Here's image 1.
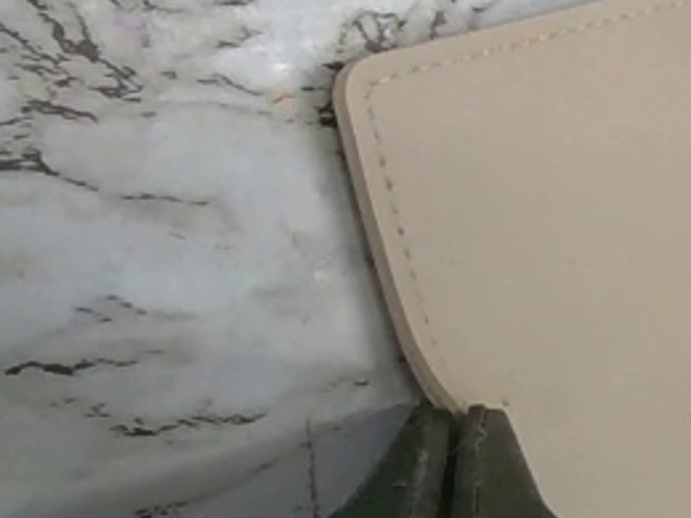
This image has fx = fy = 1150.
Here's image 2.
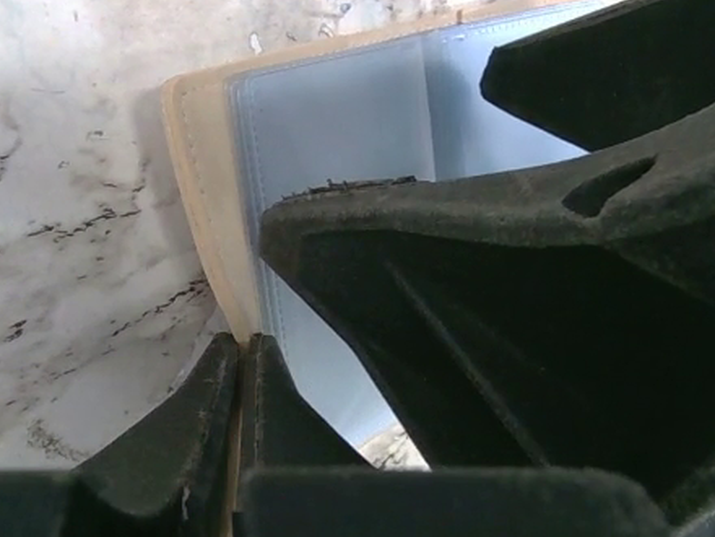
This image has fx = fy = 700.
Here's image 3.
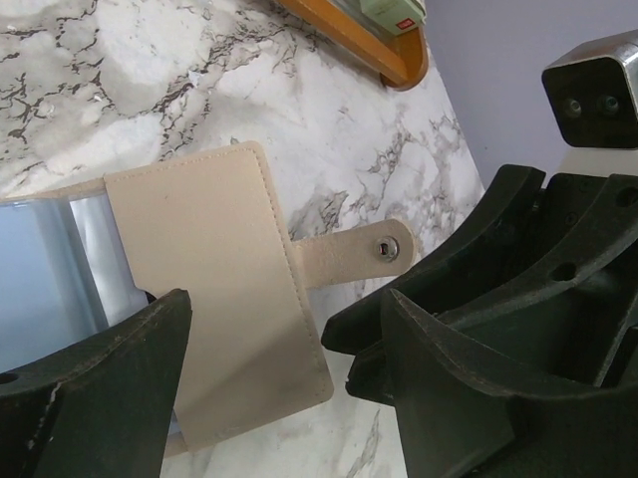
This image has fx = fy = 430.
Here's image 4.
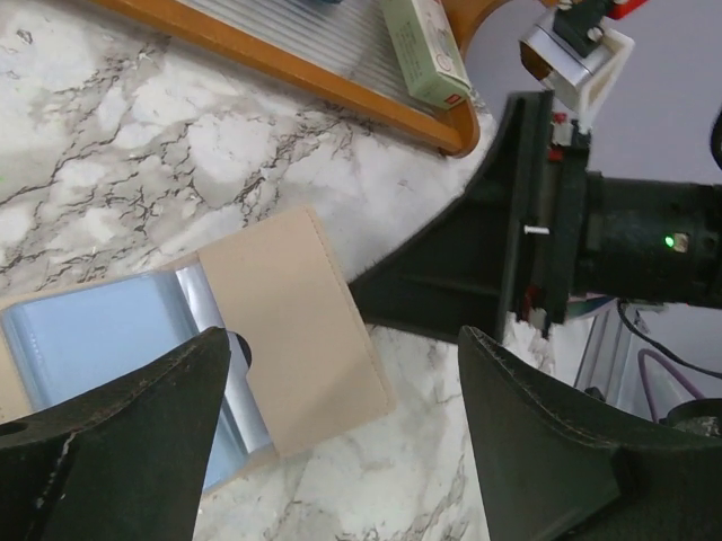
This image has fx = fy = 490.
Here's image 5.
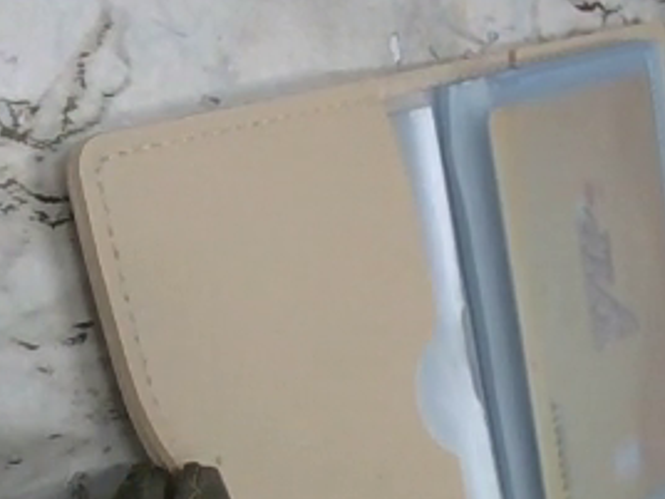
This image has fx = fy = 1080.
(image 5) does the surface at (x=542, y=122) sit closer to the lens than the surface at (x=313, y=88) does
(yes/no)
no
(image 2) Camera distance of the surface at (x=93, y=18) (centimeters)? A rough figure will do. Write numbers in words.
thirteen centimetres
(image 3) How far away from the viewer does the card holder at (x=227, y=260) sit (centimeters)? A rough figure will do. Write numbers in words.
sixteen centimetres
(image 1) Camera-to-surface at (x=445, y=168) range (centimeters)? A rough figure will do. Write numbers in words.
fifteen centimetres
